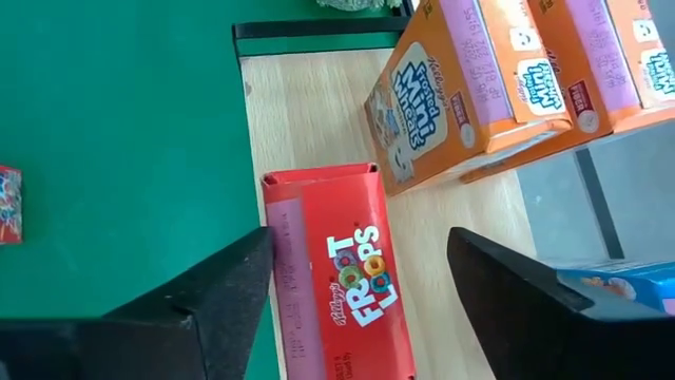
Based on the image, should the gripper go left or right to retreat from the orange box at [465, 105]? Left.
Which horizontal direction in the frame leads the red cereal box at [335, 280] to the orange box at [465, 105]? Right.
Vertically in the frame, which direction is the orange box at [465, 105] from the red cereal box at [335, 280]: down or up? Up.
